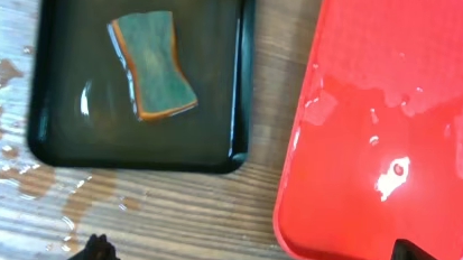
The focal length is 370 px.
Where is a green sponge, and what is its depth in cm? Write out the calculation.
Location: (142, 34)
Edge pixels: (137, 14), (167, 116)
Size in the image = sqrt((167 - 137)^2 + (116 - 14)^2) = 106 px
Real size: about 9.4 cm
Depth = focal length * real size / size in the image = 370 * 9.4 / 106 = 32.8 cm
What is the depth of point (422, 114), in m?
0.46
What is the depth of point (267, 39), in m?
0.40
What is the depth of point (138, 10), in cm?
34.8
